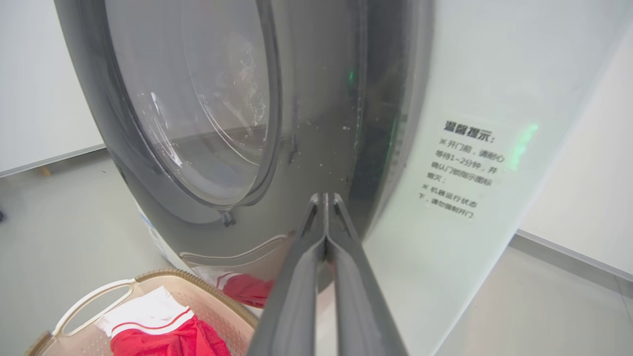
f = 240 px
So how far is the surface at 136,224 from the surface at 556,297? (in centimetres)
114.4
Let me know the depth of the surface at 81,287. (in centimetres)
50.1
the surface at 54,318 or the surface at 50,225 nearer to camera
surface at 54,318
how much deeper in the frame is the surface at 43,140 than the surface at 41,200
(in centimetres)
16.0
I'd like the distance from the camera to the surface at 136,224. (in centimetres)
67.8
